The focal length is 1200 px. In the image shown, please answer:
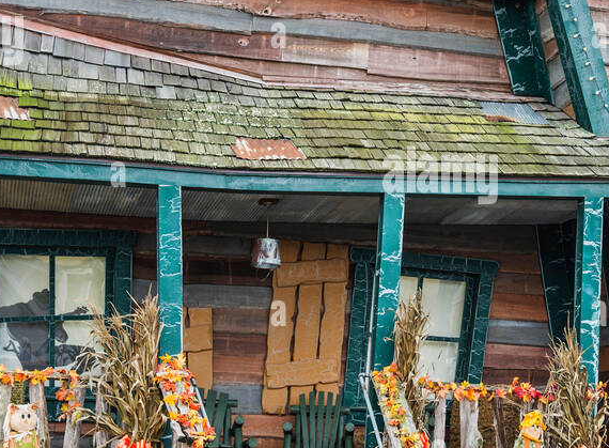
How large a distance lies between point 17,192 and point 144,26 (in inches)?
80.4

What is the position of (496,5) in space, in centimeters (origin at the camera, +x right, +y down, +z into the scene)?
(192, -219, 1185)

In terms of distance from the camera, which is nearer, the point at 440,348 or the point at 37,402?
the point at 37,402

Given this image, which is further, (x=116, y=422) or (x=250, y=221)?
(x=250, y=221)

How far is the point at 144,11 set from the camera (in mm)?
11255

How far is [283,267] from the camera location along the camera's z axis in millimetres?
11297

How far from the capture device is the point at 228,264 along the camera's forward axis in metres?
11.3

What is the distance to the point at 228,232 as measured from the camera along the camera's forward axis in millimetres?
11293

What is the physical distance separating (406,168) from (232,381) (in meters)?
2.75

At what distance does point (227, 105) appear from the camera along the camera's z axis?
1044cm

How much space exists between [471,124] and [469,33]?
1.61 m

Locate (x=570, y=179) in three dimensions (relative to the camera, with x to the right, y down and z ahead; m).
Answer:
(2.21, -0.38, 9.83)

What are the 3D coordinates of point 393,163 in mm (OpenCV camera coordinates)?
(734, -501, 9816)

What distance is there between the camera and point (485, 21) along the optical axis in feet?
39.0

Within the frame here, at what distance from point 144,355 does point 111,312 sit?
2.25 m

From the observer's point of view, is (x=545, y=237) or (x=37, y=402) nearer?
(x=37, y=402)

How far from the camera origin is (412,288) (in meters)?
11.6

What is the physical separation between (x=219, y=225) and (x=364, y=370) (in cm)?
192

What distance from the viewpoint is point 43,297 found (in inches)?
434

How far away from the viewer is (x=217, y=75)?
10.9m

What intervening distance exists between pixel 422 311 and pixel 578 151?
6.51ft
